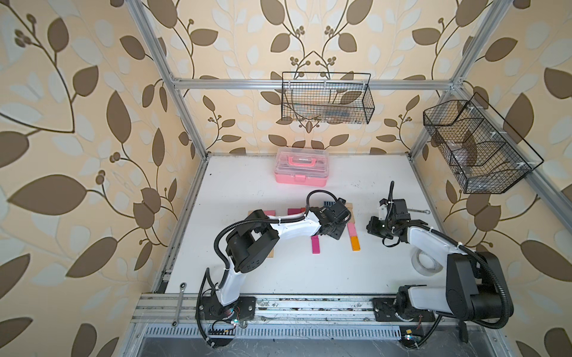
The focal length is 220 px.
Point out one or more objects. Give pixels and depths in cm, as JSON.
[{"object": "magenta block", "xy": [316, 247], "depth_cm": 88.3}, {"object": "pink plastic storage box", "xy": [302, 167], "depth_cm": 101.4}, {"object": "silver wrench on rail", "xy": [183, 286], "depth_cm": 80.3}]
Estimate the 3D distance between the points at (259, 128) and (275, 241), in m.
0.766
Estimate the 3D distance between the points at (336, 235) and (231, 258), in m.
0.410
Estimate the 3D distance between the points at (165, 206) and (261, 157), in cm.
52.1
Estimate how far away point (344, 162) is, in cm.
120.5
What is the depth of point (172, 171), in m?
0.981
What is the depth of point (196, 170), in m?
1.222
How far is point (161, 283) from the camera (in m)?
0.834
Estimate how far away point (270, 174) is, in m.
1.078
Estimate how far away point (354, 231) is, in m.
0.942
